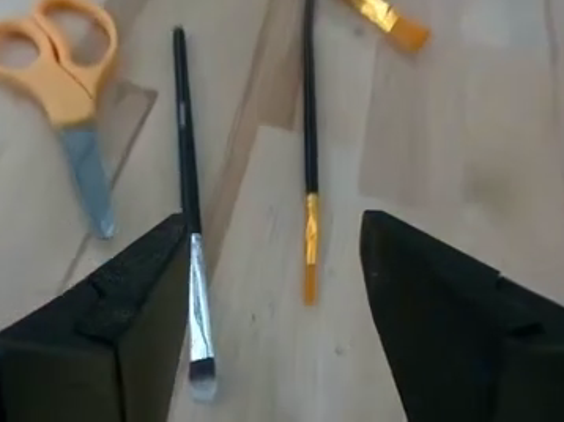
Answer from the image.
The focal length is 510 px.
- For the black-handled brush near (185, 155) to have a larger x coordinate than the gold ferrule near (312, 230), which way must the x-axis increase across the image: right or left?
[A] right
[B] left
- [B] left
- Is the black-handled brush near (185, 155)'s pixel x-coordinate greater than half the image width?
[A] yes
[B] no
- [B] no
